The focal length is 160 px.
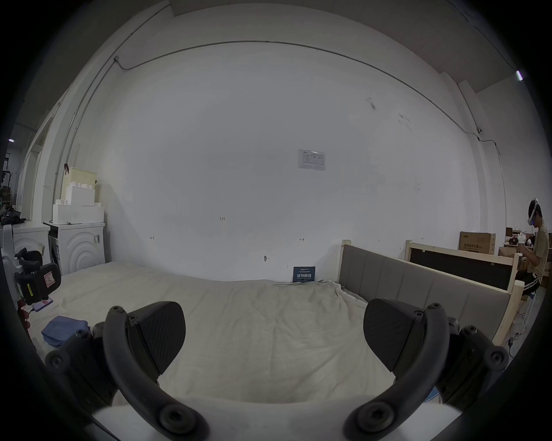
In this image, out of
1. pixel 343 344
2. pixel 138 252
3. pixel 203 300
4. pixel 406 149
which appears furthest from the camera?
pixel 406 149

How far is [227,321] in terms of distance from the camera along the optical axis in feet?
2.052

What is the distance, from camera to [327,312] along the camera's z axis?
0.713 metres

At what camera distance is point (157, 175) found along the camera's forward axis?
1124mm

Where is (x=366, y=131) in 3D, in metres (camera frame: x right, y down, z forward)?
(0.891, -0.887, 1.294)

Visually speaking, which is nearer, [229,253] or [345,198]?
[229,253]

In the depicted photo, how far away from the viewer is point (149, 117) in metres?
1.084

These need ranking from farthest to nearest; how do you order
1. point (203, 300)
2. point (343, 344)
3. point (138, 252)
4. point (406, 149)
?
point (406, 149)
point (138, 252)
point (203, 300)
point (343, 344)

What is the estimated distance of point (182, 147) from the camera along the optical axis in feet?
3.738

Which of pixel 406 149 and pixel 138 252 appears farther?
pixel 406 149

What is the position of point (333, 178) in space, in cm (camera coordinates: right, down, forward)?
(46.8, -34.9, 126.7)

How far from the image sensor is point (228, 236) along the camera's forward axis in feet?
3.916

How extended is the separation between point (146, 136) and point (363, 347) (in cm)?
212.8

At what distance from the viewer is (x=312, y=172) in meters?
1.250

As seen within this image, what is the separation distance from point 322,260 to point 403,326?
1.284 metres

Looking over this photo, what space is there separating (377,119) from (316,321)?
1905 mm

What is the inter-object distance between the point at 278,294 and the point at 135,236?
1.334m

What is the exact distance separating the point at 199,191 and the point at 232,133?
0.545 meters

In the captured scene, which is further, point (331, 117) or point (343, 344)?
point (331, 117)

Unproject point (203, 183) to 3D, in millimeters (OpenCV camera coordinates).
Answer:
(-565, -293, 1168)

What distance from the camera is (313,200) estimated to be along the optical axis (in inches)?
49.31

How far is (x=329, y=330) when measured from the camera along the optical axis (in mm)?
574

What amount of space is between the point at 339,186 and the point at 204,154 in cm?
113.0
